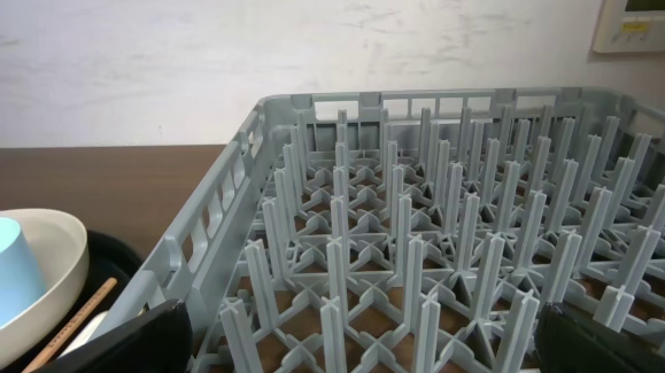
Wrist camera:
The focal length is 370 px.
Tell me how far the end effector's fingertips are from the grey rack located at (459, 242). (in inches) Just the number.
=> 9.3
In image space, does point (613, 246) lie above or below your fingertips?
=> above
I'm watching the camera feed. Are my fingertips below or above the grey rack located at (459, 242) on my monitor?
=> below
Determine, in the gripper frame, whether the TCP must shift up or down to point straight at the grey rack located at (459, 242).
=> down
